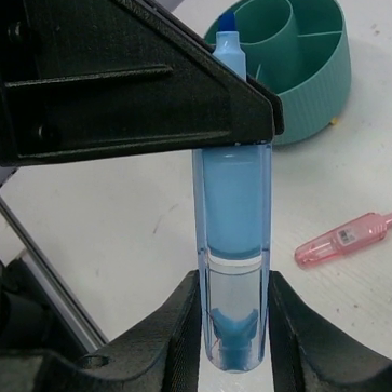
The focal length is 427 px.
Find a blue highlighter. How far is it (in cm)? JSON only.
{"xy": [231, 206], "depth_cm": 12.8}
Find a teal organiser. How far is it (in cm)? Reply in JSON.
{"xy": [323, 61], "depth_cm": 40.9}
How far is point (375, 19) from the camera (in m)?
0.498
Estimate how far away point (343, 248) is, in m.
0.383
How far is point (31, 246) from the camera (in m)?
0.529
